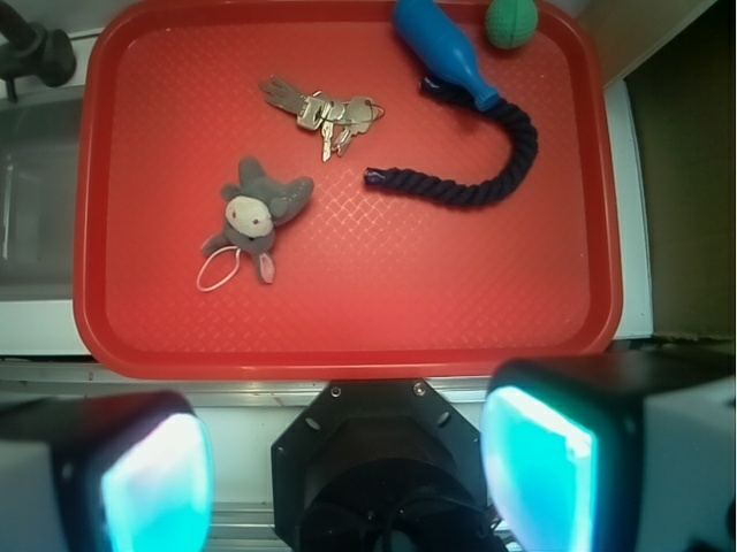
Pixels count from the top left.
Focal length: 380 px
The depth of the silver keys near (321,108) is 28.6 centimetres.
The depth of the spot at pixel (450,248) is 28.8 centimetres.
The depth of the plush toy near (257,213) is 24.9 centimetres.
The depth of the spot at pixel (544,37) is 30.3 centimetres.
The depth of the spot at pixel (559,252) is 29.0 centimetres.
